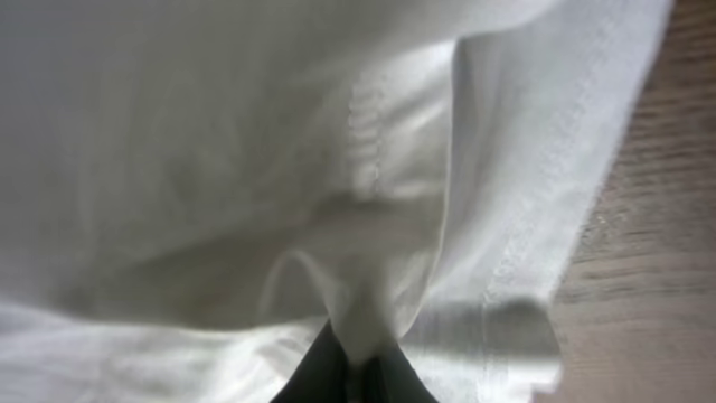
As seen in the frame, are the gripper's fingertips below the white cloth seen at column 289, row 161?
Yes.
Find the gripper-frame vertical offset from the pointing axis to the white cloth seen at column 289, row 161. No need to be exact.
The gripper should go 0.04 m up.
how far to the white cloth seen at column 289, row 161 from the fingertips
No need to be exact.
It's 0.05 m.
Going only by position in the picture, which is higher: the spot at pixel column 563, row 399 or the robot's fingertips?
The robot's fingertips are higher in the picture.
